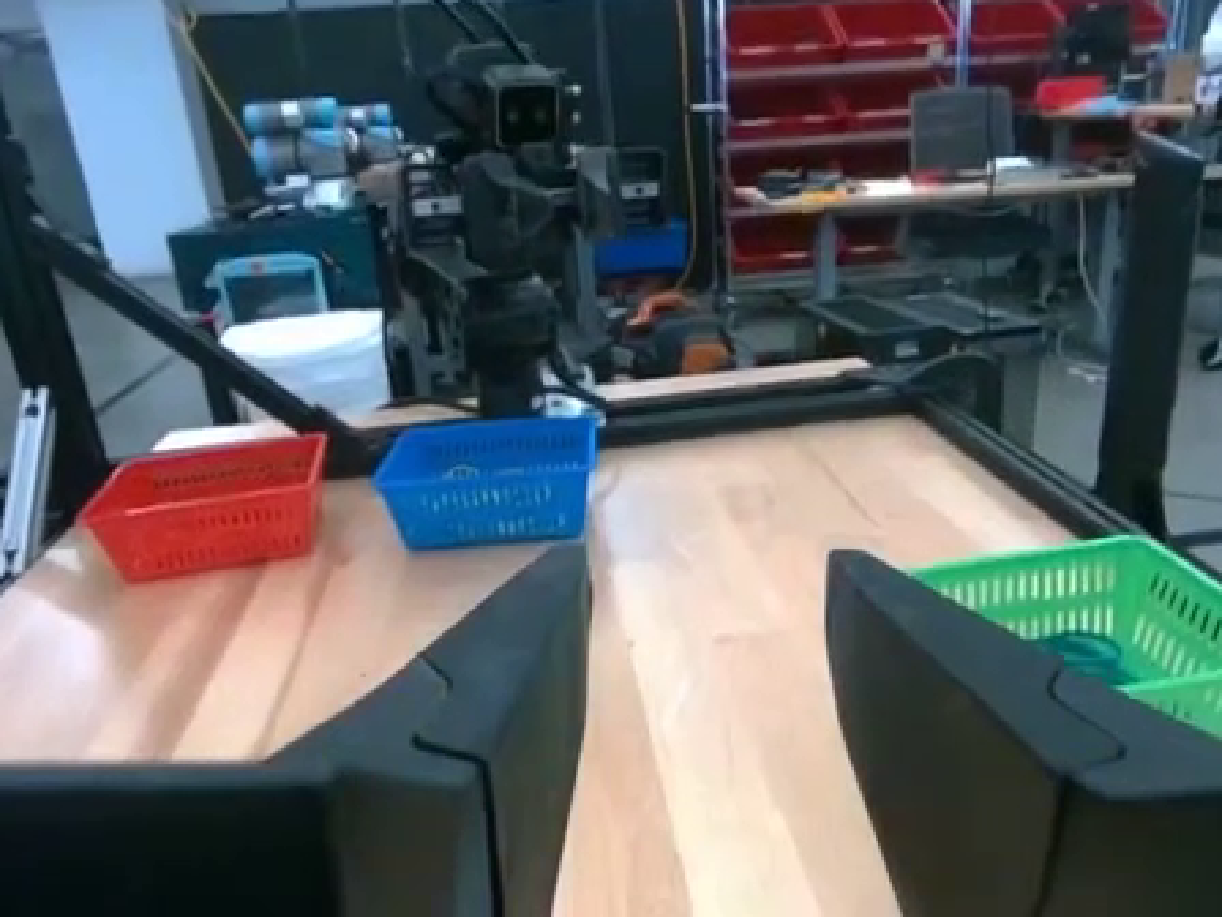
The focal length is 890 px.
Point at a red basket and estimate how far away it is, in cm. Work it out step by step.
Location: (203, 506)
Edge pixels: (81, 526), (321, 494)
Size in the image = sqrt((321 - 81)**2 + (526 - 494)**2) = 242 px
Real size ~ 15.3 cm
Depth = focal length * real size / size in the image = 890 * 15.3 / 242 = 56.3 cm
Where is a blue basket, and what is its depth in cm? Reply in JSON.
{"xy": [489, 481], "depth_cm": 59.3}
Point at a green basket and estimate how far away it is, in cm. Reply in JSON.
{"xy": [1119, 629], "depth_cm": 45.1}
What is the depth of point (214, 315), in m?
2.586
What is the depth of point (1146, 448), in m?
1.949
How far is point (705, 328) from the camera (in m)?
2.375
